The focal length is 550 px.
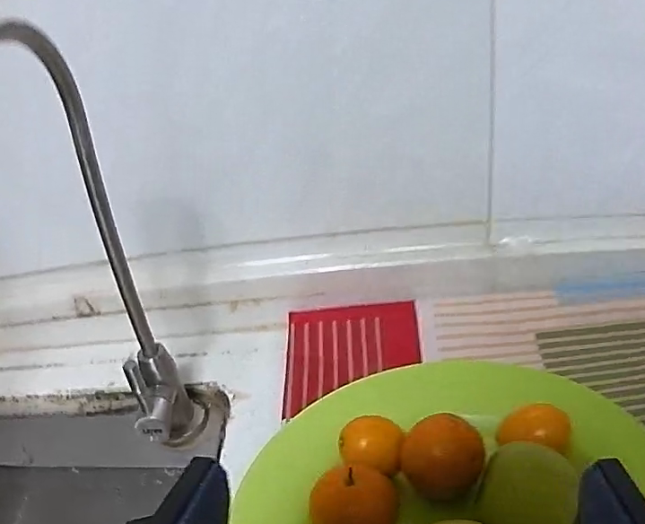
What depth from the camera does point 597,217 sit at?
0.362 m

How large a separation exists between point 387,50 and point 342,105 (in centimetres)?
4.4

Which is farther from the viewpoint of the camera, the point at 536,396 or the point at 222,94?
the point at 222,94

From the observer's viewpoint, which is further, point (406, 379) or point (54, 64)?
point (406, 379)

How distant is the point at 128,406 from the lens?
0.358 m

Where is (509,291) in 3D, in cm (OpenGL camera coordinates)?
(13.3, -2.0, -37.6)

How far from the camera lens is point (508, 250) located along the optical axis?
0.369 metres

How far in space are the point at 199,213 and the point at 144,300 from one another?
7.8 cm

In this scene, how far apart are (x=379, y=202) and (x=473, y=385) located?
13.9 centimetres

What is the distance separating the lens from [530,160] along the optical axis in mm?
345

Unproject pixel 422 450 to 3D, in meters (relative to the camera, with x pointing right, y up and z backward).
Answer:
(0.044, -0.085, -0.234)

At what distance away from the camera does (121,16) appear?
1.002 feet

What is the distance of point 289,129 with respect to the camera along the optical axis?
34.3cm

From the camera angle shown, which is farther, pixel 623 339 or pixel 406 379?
pixel 623 339

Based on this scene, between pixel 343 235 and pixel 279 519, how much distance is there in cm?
20.1

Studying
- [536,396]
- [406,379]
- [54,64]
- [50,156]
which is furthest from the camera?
[50,156]

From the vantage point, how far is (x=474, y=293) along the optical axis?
377mm

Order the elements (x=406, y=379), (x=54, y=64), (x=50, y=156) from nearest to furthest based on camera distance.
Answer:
(x=54, y=64)
(x=406, y=379)
(x=50, y=156)

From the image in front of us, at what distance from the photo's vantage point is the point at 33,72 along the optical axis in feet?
1.055

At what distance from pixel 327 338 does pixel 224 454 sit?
101mm

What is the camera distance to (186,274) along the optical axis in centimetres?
39.0

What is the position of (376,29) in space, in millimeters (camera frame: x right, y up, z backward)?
(28, 139, -308)

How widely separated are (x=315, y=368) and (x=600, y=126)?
0.247 meters
